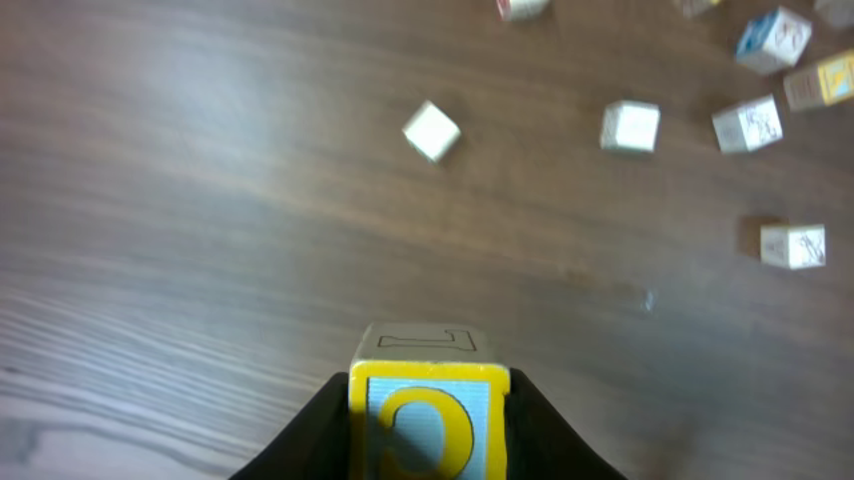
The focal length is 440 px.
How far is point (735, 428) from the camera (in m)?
0.391
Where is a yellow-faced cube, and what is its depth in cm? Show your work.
Pixel: (429, 378)
Edge pixels: (350, 402), (503, 402)
Apparent size = 503 - 350 = 153 px
Physical size ≈ 2.9 cm
Distance = focal length · physical size / apparent size = 440 · 2.9 / 153 = 8.3 cm
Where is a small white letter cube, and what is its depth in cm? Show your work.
Pixel: (749, 127)
Edge pixels: (741, 104), (754, 149)
Apparent size = √((754 - 741)² + (149 - 104)²) = 47 px
Physical size ≈ 3.6 cm
Distance = focal length · physical size / apparent size = 440 · 3.6 / 47 = 33.7 cm
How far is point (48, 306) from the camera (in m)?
0.350
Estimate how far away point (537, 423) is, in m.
0.069
